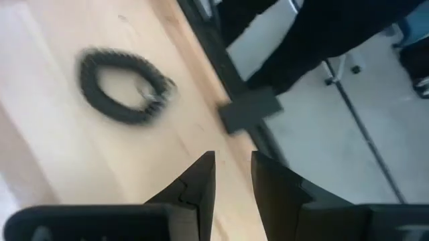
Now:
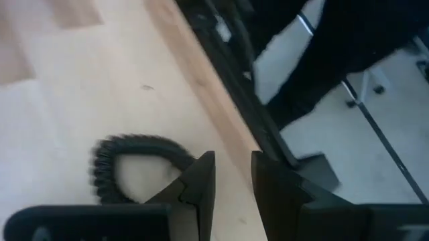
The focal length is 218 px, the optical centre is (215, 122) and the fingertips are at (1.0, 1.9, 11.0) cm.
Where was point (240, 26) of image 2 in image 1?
out of view
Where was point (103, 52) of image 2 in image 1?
out of view
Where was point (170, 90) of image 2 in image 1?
[142, 21]
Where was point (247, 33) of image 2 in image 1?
out of view
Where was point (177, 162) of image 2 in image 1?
[148, 77]
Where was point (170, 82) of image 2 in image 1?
[142, 15]
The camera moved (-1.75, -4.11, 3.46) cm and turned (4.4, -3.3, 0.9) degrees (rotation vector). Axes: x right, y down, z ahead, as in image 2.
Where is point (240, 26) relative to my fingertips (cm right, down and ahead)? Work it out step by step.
Same point in image 1: out of view, so can't triangulate
Depth ≈ 13.6 cm
Right of the camera = (x - centre x) × depth / focal length = (240 - 215) × 13.6 / 218 = 1.6 cm
Down from the camera = (y - centre y) × depth / focal length = (26 - 122) × 13.6 / 218 = -6.0 cm
From the fingertips = (right, down, depth) - fingertips = (1.6, -6.0, 13.6) - (1.0, 1.9, 11.0) = (0.6, -7.9, 2.6) cm
Would the fingertips close on that exact spot? no
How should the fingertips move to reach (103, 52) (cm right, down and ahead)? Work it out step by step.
Same point in image 1: out of view, so can't triangulate
Depth ≈ 12.7 cm
Right of the camera = (x - centre x) × depth / focal length = (103 - 215) × 12.7 / 218 = -6.5 cm
Down from the camera = (y - centre y) × depth / focal length = (52 - 122) × 12.7 / 218 = -4.1 cm
From the fingertips = (right, down, depth) - fingertips = (-6.5, -4.1, 12.7) - (1.0, 1.9, 11.0) = (-7.5, -6.0, 1.7) cm
Would the fingertips close on that exact spot? no
